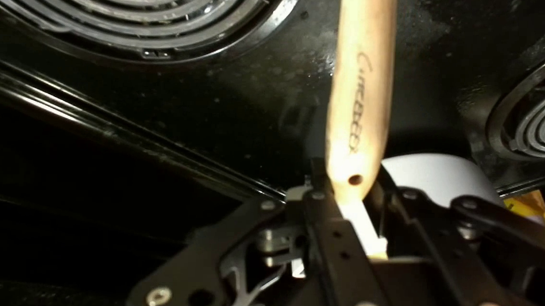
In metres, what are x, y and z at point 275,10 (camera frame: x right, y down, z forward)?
(0.002, -0.100, 0.246)

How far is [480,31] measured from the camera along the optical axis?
27.5cm

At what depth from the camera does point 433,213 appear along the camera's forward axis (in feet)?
0.376

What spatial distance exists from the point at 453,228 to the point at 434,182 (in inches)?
11.52

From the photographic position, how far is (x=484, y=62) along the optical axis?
30.5 cm

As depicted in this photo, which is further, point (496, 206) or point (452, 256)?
point (496, 206)

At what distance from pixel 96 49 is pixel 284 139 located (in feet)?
0.642

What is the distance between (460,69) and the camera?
311 mm

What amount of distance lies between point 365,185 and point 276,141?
24.5 cm

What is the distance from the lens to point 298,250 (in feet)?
0.403

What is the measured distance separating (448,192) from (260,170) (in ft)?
0.692

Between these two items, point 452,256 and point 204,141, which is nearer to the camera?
point 452,256

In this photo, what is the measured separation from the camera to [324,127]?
373mm

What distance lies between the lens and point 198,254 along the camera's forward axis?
0.319 feet

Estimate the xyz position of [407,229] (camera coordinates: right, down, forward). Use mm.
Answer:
(43, 25, 113)

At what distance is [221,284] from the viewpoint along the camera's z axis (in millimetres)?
89

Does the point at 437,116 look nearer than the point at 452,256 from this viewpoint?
No

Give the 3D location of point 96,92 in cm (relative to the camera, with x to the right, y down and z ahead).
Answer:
(-15.2, -5.2, 30.8)

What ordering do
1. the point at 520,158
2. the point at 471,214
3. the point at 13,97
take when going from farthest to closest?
the point at 520,158
the point at 13,97
the point at 471,214

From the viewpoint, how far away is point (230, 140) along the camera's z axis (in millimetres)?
378

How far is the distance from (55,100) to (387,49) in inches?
11.00

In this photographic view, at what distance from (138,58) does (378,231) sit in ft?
0.738

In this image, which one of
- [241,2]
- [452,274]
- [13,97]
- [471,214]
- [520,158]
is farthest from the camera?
[520,158]
